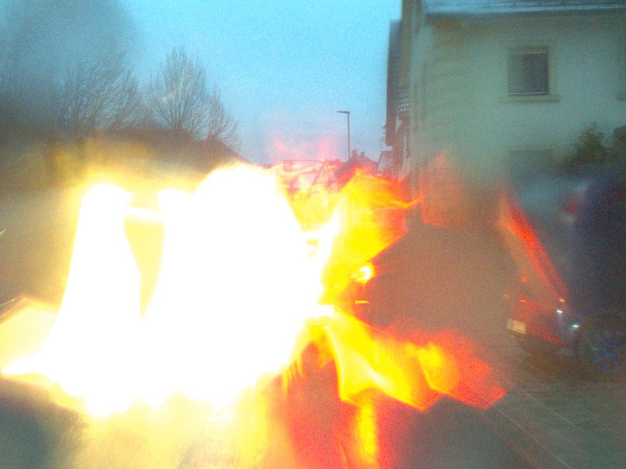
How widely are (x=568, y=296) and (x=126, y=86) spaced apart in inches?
1111

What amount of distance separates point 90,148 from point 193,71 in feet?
71.0

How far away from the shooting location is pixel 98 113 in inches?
1315

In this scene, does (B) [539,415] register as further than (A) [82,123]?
No

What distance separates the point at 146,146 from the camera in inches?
1525

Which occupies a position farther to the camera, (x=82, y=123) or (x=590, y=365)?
(x=82, y=123)

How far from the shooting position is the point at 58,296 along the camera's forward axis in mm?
16857

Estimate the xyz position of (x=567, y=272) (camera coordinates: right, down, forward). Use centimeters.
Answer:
(237, 34, 756)

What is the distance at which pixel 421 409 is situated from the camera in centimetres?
677

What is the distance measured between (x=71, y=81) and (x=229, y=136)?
65.1 feet

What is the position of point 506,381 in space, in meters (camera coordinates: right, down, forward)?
(1.81, 1.31, 7.60)

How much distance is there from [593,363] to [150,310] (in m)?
11.3

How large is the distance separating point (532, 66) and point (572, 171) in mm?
3647

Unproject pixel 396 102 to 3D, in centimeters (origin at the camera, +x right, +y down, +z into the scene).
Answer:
(379, -573, 3677)

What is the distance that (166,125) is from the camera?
180 ft

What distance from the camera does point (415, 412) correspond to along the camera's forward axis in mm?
6599

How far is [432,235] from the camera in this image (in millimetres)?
23776

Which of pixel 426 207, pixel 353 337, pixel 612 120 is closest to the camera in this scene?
pixel 353 337

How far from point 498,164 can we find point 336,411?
13316 millimetres

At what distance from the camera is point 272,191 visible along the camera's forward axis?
38.8 meters

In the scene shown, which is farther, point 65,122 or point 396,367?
point 65,122

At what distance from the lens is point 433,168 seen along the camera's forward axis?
23.0m

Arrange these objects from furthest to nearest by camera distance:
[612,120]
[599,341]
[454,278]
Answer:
[612,120]
[454,278]
[599,341]
